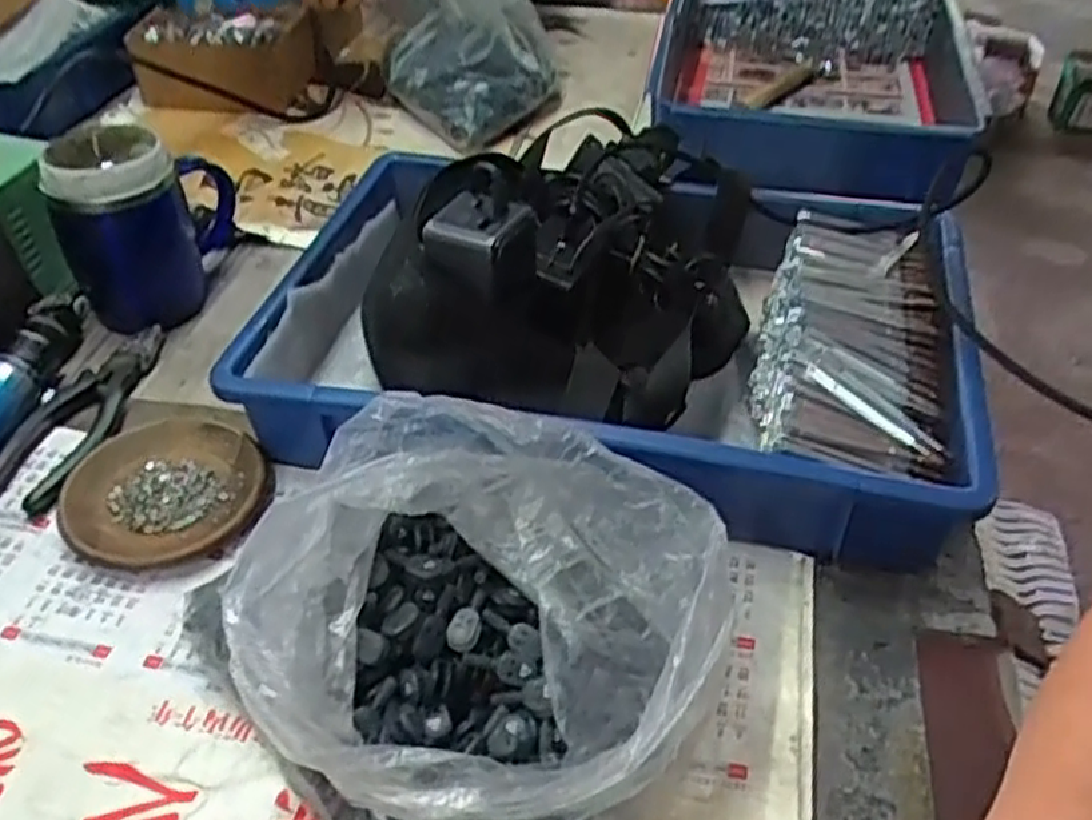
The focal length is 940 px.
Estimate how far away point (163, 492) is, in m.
0.555
